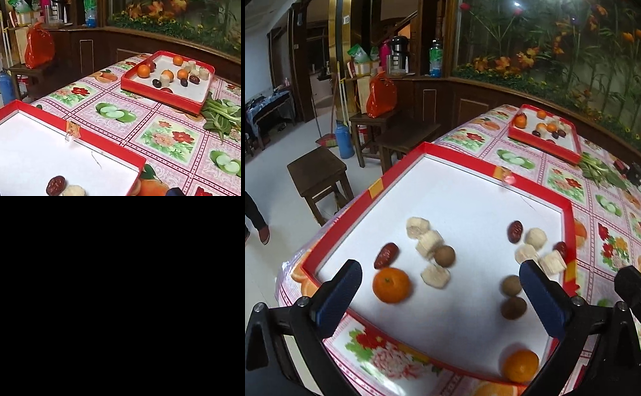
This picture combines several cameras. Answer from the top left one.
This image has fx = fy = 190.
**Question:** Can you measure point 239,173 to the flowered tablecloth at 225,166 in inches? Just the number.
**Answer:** 1.1

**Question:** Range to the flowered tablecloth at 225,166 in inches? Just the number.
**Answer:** 10.3

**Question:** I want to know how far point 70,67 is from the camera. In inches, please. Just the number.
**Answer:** 56.7

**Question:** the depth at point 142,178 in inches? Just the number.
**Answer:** 9.2

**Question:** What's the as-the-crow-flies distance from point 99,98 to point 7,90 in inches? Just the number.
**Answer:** 58.7

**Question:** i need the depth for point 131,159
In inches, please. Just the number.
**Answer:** 9.4

